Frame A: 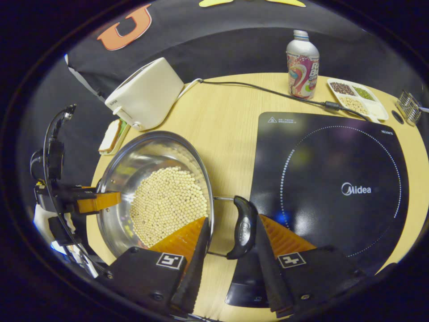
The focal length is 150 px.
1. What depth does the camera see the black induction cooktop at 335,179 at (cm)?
About 13.1 centimetres.
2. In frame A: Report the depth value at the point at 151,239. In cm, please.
About 19.9 centimetres.
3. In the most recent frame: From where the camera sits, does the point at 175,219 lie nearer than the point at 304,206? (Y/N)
N.
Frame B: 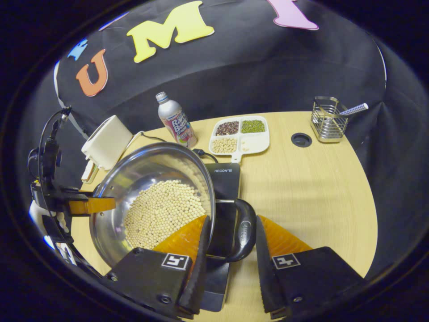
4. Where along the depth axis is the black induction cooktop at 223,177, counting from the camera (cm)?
About 26.6 centimetres.
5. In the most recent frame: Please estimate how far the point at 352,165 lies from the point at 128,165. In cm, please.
About 49.4 centimetres.
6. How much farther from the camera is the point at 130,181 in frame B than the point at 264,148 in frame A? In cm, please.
8.0 centimetres.
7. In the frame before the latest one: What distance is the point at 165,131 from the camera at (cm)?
About 20.2 centimetres.
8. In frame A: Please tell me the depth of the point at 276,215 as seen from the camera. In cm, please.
About 14.6 centimetres.
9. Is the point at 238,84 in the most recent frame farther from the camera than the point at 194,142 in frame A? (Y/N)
Y.
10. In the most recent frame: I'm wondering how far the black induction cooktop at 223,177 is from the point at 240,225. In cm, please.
About 15.1 centimetres.
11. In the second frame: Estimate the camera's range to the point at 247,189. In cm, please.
About 28.0 centimetres.
